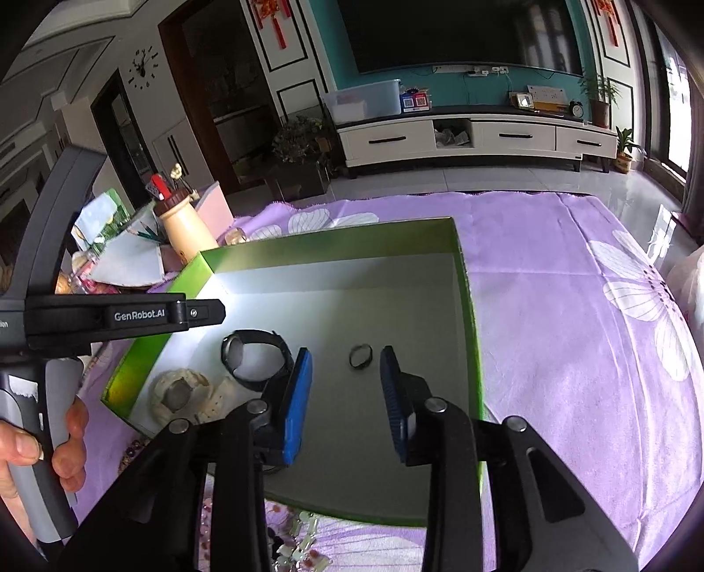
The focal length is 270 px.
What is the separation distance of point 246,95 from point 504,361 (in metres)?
4.073

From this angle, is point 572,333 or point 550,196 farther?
point 550,196

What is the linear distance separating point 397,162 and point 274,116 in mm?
1076

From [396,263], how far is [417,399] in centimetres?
16.9

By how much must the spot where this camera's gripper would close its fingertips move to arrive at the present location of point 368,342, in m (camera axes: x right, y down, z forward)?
(0.016, 0.010, 0.093)

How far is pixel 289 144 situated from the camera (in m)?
1.698

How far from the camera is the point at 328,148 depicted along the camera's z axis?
67.20 inches

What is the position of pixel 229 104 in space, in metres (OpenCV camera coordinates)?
(-1.655, -2.549, 2.891)

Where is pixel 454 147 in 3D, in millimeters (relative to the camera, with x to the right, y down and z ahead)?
(663, -865, 1438)

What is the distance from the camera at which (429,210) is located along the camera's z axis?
362 millimetres

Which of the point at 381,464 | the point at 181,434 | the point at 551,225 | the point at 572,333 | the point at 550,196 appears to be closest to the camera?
the point at 181,434

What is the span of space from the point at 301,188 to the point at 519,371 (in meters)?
1.727

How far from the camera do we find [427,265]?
0.770 feet

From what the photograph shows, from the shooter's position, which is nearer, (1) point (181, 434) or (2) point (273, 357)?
(1) point (181, 434)

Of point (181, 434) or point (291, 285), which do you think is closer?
point (181, 434)

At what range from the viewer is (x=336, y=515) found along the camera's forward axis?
0.249ft

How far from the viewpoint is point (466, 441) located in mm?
60

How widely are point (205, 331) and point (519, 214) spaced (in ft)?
1.408

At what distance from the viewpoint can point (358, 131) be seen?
4.902 feet

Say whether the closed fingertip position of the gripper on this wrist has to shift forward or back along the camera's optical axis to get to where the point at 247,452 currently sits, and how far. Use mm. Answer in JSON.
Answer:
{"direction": "back", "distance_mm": 71}

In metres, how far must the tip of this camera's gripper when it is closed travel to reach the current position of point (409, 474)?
0.087

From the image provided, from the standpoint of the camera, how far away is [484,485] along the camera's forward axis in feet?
0.379

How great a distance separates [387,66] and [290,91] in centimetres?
74.1

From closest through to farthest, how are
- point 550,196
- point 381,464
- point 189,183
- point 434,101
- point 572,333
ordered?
point 381,464 → point 572,333 → point 550,196 → point 434,101 → point 189,183

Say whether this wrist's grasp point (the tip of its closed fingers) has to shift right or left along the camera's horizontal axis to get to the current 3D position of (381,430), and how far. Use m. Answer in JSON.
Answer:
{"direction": "right", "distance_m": 0.021}

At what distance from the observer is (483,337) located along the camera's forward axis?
19.7cm

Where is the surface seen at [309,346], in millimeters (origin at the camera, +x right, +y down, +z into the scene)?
(-34, 53, 235)
